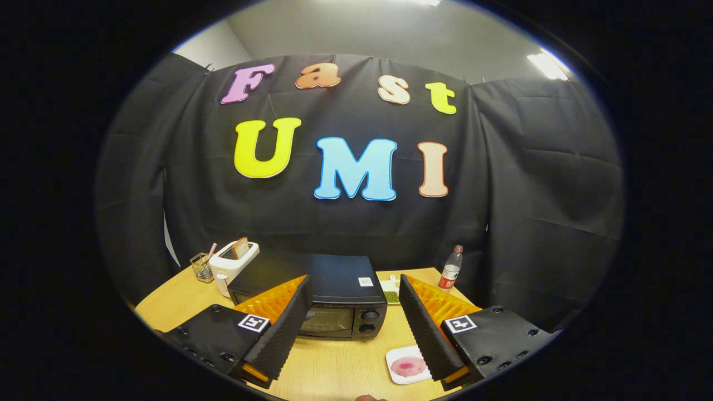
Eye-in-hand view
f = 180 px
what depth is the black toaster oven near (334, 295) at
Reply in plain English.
Roughly 0.305 m from the viewpoint.

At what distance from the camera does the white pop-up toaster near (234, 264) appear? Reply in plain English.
Close to 0.374 m.

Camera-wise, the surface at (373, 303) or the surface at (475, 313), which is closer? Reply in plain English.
The nearer one is the surface at (475, 313).

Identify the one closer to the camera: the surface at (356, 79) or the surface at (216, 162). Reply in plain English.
The surface at (216, 162) is nearer.

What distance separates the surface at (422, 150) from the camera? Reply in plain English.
0.776 m from the camera.

